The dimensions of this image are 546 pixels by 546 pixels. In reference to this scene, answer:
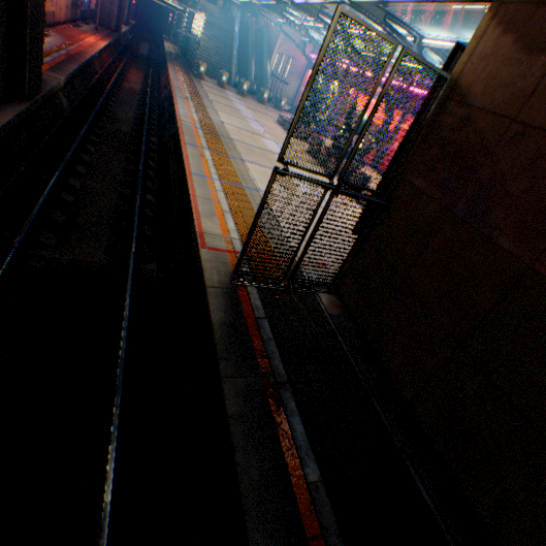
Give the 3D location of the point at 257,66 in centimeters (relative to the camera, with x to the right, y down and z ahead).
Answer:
(-175, -2422, 3757)

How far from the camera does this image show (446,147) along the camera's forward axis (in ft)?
17.8

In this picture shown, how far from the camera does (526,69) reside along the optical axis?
14.2 feet

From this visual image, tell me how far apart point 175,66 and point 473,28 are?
4761 centimetres

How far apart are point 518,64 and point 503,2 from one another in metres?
1.25

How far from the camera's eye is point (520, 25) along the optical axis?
445cm

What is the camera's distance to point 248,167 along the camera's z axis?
43.4 ft

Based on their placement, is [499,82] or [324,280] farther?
[324,280]

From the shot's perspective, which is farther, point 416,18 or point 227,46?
point 416,18

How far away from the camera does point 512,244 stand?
169 inches

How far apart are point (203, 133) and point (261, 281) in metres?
10.6

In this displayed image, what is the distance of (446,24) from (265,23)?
27167mm

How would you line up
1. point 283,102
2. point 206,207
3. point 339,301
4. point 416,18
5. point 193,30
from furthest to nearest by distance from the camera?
point 416,18, point 193,30, point 283,102, point 206,207, point 339,301

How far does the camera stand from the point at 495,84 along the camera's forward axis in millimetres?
4713

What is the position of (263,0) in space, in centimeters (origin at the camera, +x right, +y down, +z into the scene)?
(-59, -1797, 2085)

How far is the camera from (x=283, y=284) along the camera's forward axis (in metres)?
7.14

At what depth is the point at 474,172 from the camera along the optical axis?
4894 mm

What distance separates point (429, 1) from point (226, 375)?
10300 millimetres

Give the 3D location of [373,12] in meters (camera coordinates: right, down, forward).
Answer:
(3.88, -10.05, 11.96)

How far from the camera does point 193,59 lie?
103ft

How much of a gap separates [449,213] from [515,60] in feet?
7.79

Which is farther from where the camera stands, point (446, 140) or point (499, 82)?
point (446, 140)

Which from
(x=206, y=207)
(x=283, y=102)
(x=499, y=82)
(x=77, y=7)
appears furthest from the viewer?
(x=283, y=102)
